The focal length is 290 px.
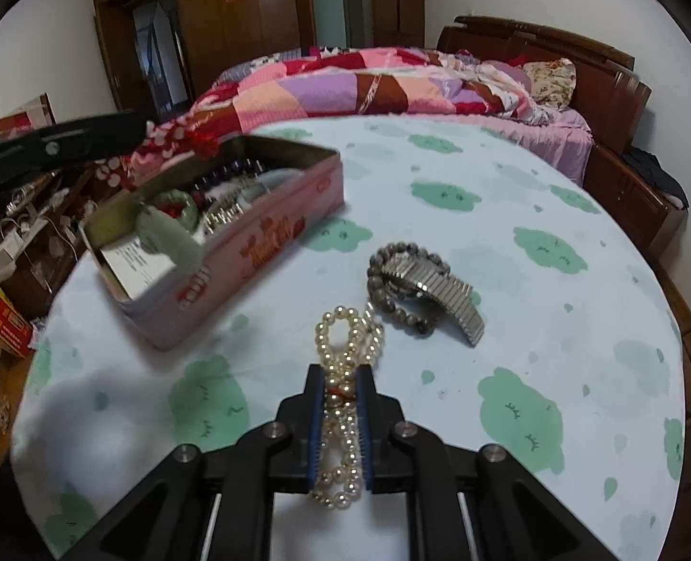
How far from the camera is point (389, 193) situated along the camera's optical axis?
10.04 inches

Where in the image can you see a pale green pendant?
(169,241)

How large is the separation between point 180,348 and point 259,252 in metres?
0.081

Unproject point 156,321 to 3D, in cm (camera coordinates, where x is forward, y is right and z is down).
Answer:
(13.5, -10.4, 2.1)

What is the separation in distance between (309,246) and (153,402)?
0.149 meters

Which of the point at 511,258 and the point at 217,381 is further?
the point at 511,258

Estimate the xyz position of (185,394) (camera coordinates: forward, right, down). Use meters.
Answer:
(0.132, -0.086, 0.061)

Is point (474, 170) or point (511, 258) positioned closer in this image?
point (511, 258)

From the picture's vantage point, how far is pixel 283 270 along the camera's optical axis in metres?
0.196

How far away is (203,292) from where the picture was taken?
15.9 centimetres

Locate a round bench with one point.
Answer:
(560, 308)

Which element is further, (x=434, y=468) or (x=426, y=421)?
(x=426, y=421)

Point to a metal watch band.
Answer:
(433, 287)

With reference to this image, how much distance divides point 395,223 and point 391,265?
2.42 inches

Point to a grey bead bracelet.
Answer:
(395,280)

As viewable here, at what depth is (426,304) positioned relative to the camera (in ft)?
0.549

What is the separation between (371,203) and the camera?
246 millimetres

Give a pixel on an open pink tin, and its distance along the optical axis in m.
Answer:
(269,241), 0.193 m

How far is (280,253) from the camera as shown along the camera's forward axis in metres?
0.207

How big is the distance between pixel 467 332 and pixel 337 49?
2.314 m

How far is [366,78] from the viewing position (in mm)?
830

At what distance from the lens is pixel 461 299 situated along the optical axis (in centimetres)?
15.5

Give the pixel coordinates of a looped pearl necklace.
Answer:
(345, 351)
